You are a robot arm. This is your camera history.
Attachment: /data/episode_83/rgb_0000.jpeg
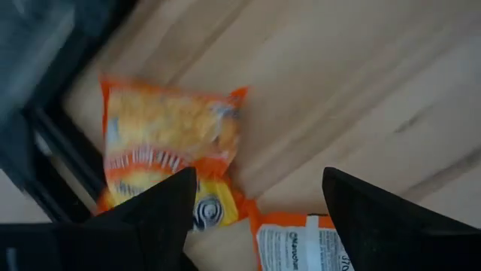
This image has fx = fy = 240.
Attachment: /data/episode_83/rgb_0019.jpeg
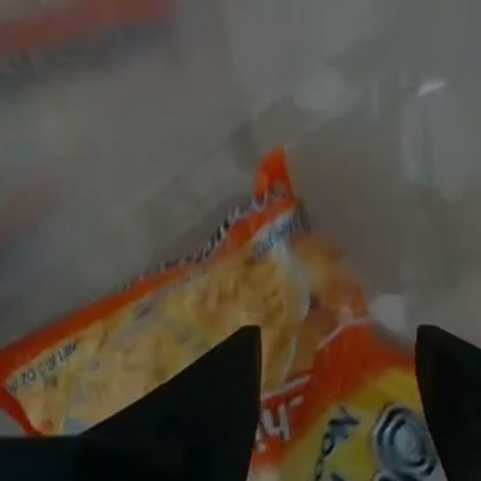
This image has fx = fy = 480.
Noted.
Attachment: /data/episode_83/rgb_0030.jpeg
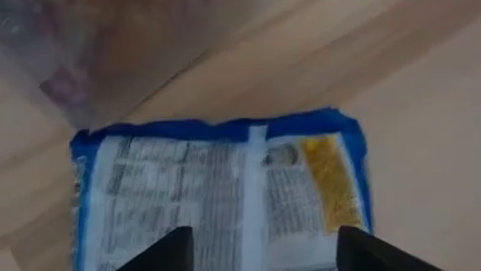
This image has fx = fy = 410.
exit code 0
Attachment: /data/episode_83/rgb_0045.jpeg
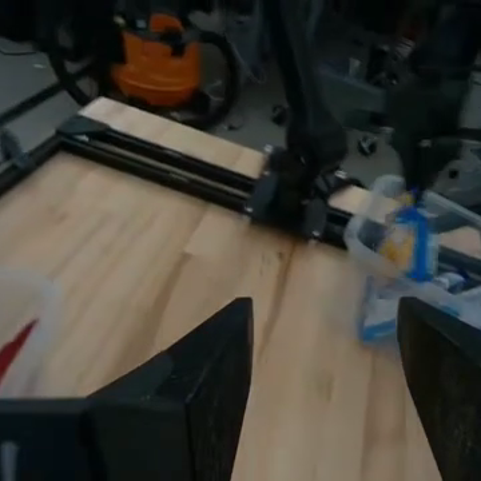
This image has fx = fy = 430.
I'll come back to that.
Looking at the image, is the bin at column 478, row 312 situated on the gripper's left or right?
Right.
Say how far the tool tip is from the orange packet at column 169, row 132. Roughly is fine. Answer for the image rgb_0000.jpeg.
About 87 millimeters.
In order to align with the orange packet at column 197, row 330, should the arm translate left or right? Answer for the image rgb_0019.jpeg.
Left.
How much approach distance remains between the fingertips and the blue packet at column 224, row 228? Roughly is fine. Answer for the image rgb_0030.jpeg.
About 27 millimeters.
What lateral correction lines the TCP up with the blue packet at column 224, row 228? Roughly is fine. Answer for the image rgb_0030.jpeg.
13 millimeters to the left.
